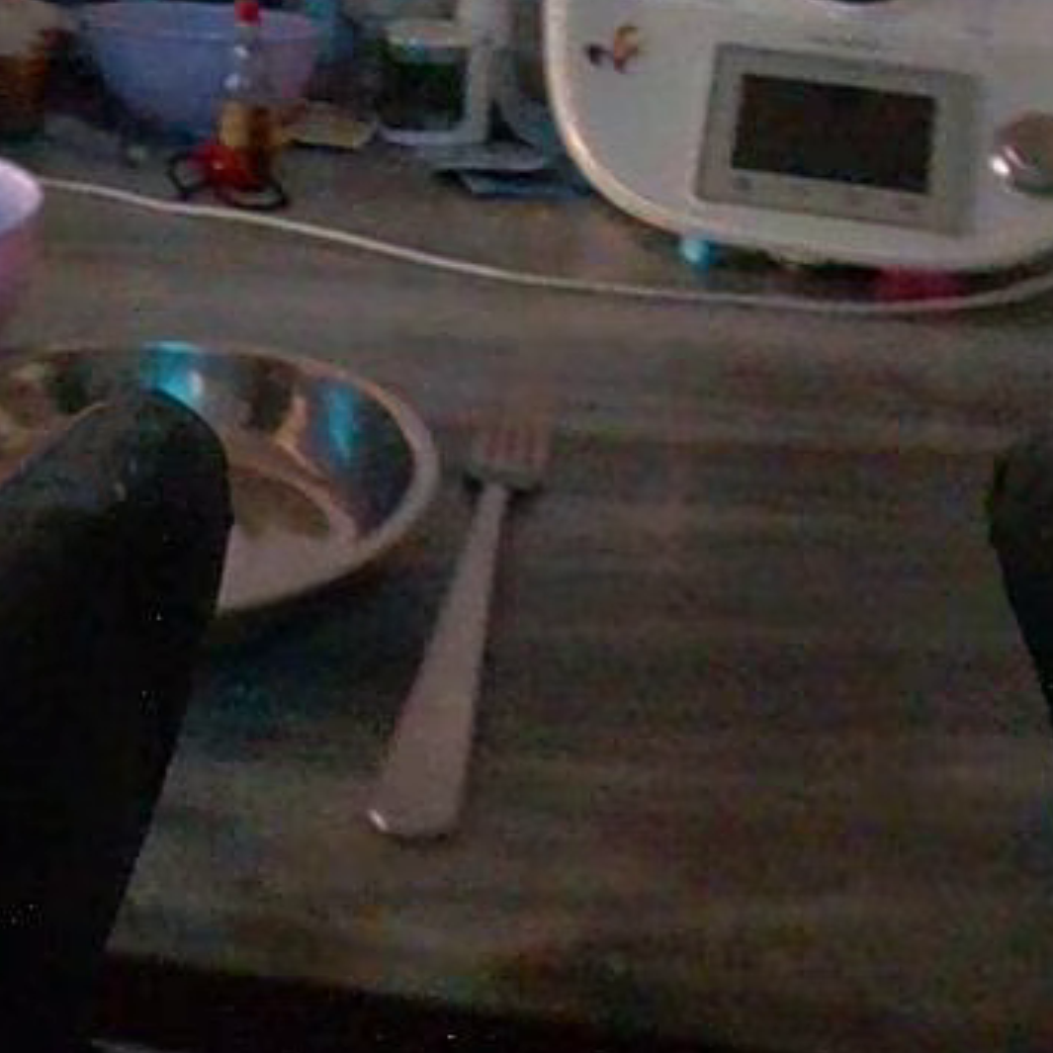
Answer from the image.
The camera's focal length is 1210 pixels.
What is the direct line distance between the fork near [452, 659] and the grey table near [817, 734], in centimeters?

Roughly 7.6 centimeters in a straight line.

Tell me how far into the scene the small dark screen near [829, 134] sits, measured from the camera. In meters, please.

I'd estimate 0.545 meters.

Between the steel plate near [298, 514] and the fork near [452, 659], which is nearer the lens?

The fork, it seems.

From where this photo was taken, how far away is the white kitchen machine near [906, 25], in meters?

The camera is 0.560 meters from the white kitchen machine near [906, 25].

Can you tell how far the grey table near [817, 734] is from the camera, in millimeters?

About 245 millimeters.

